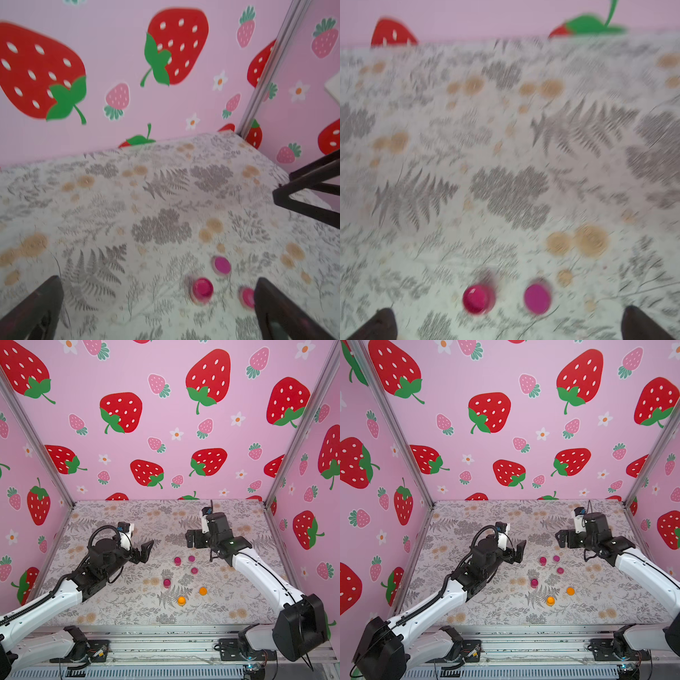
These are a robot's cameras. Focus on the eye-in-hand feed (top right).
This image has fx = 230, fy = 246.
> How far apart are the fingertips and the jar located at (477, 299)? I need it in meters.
0.208 m.
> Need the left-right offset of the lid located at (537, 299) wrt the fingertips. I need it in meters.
Right 0.034 m.
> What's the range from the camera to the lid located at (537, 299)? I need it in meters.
0.275 m.
